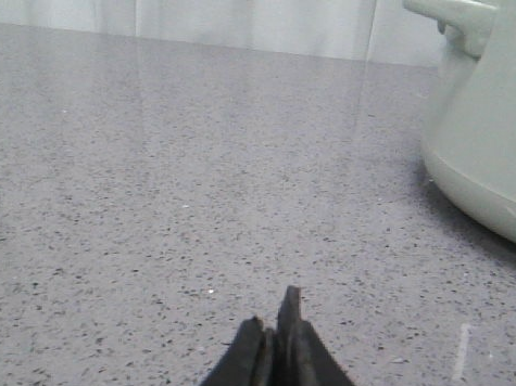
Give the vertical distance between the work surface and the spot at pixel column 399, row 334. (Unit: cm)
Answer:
0
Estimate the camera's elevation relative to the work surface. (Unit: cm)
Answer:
14
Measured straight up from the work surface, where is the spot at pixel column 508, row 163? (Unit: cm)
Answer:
5
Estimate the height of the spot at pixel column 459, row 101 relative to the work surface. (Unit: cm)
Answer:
7
